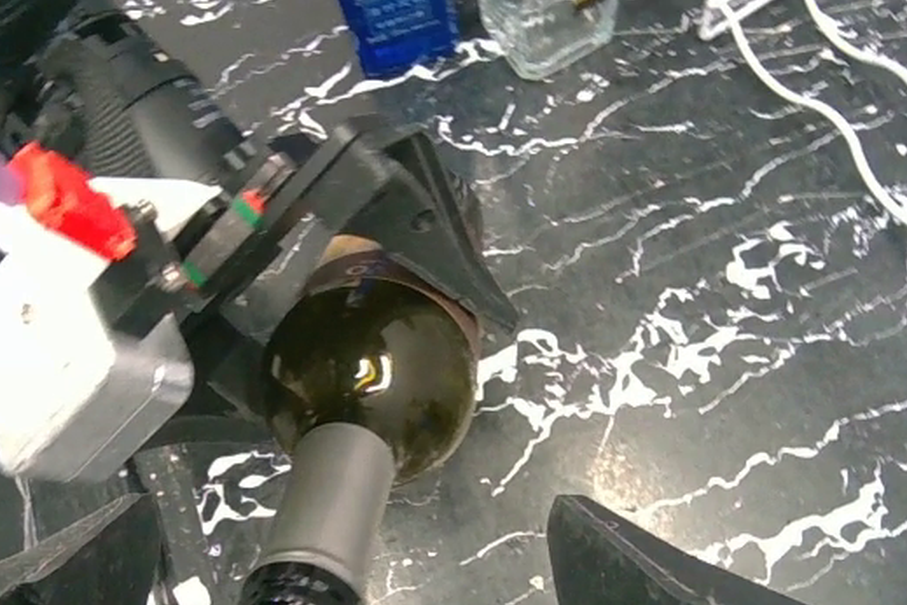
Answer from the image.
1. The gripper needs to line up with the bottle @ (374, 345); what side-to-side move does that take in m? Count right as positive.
0.007
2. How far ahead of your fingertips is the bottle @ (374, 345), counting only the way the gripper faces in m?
0.085
